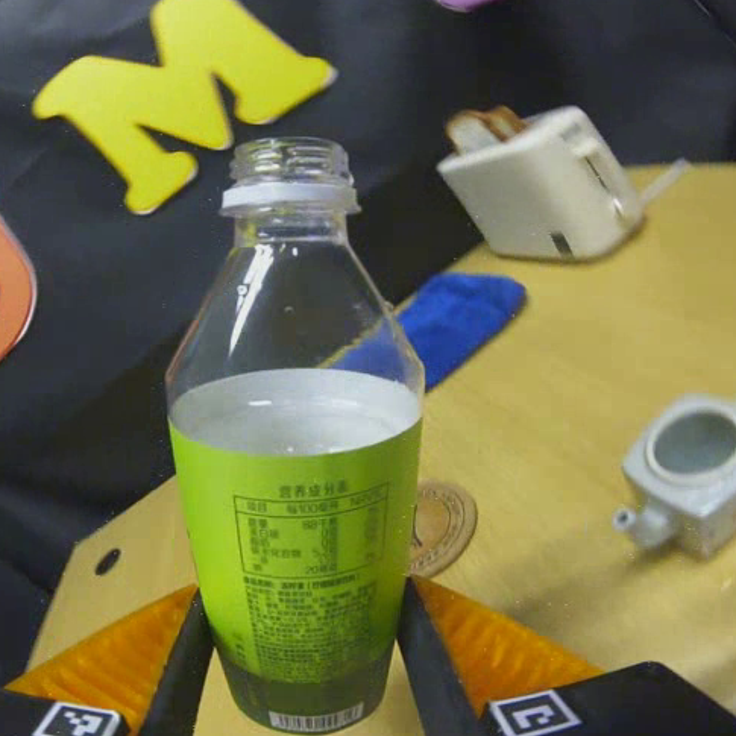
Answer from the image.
To fit around the bottle, the fingers should spread 0.050 metres.
